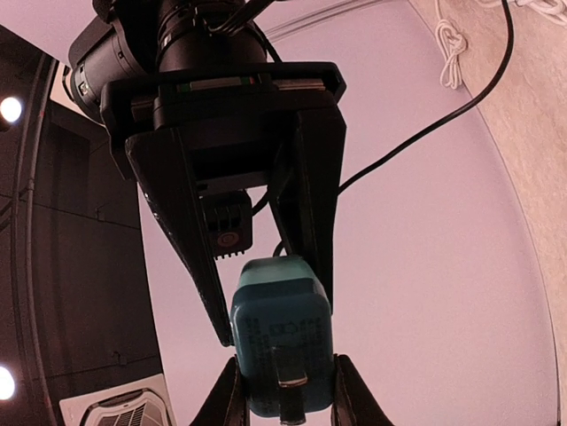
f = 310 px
- Depth ordering question: pixel column 135, row 300 in front of pixel column 141, row 103 relative to the camera? Reply YES or NO.
= NO
- Compute the depth of pixel column 156, row 161 in camera coordinates. Measure in inches. Digits only.
= 3.8
- Which one is closer up, pixel column 345, row 326 or pixel column 125, row 85?
= pixel column 125, row 85
